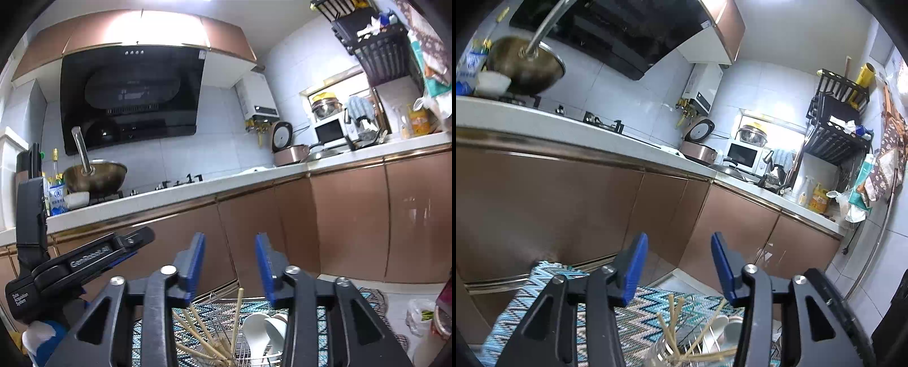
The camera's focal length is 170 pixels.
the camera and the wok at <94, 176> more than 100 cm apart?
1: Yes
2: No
2

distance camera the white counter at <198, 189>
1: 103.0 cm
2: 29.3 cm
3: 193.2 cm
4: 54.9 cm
4

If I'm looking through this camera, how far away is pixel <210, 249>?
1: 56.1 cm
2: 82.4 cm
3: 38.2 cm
1

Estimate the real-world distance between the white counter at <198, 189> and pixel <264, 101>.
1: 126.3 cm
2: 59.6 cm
1

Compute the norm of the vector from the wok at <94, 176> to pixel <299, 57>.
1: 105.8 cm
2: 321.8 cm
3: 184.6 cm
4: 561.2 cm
3

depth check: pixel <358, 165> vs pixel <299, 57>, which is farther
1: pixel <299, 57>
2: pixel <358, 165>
1

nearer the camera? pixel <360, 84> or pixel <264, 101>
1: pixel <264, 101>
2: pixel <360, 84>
2

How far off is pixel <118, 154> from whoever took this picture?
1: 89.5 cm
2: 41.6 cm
1

